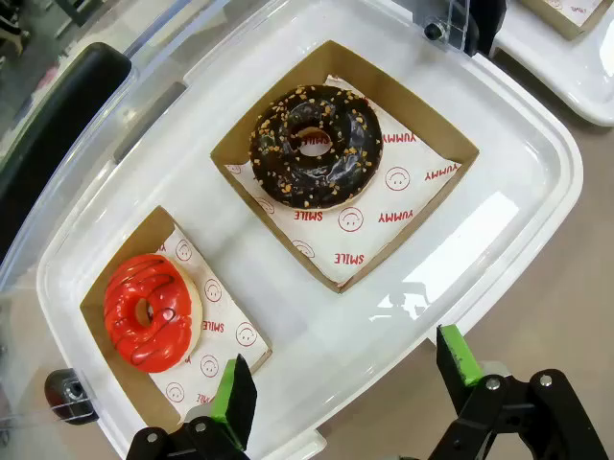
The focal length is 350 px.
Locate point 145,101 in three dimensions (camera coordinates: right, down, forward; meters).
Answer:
(-0.149, -0.124, 0.283)

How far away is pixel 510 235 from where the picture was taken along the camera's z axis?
0.21 m

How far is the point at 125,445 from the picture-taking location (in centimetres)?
24.7

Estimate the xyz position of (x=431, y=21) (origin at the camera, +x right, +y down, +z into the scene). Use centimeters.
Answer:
(9.3, -15.8, 21.3)

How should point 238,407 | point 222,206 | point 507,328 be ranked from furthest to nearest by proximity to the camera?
point 222,206 → point 507,328 → point 238,407

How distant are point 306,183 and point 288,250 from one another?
0.05m

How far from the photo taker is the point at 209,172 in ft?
0.91

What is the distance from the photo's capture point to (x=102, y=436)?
279 mm

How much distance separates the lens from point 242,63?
286mm

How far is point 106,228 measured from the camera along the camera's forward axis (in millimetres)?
298

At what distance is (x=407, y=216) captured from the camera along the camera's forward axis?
9.24 inches

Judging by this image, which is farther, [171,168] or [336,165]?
[171,168]

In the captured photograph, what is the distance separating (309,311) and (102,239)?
0.700ft

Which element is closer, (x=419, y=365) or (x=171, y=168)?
(x=419, y=365)

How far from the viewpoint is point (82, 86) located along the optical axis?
68mm

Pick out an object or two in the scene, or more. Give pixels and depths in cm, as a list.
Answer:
- nut-topped chocolate donut (316, 146): 23.8 cm
- paper liner (403, 183): 23.8 cm

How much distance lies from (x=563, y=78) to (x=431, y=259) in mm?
187
